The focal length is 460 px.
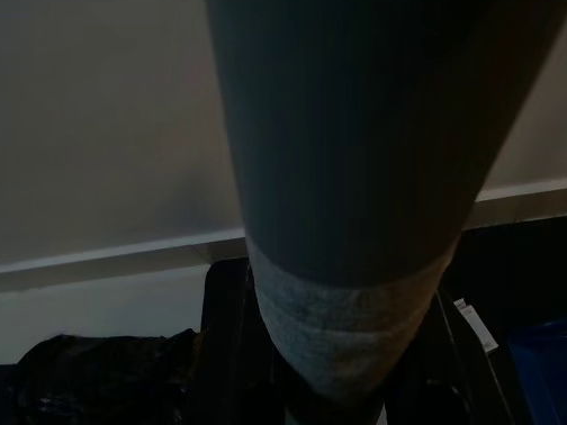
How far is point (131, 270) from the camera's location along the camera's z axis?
2.877 ft

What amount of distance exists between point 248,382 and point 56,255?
91.5 cm

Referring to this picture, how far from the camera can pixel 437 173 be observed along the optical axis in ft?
0.152

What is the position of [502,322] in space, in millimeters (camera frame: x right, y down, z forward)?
(329, 165, 677)

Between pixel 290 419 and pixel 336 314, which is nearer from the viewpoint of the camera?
pixel 336 314

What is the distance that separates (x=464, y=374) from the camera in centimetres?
6.3

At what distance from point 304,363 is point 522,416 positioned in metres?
0.682

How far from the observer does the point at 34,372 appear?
765mm

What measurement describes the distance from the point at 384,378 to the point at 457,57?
4.9 centimetres

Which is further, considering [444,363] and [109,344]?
[109,344]

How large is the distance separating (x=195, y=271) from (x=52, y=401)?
0.298 metres

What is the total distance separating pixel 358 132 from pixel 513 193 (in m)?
0.721

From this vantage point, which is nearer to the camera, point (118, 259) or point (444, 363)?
point (444, 363)

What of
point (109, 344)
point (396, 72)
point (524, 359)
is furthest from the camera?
point (109, 344)

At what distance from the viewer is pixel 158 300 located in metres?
0.851

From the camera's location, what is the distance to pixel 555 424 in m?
0.591

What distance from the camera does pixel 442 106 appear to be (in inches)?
1.60

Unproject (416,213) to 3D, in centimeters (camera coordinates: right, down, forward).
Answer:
(1.5, 0.0, 5.0)

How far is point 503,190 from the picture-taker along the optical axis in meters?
0.680

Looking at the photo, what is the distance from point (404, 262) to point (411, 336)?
0.049 feet

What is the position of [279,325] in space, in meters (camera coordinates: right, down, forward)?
(-0.001, 0.015, 0.061)

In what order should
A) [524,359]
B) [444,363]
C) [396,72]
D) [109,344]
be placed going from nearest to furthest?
[396,72], [444,363], [524,359], [109,344]

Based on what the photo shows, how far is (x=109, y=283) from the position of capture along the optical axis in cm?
89.7
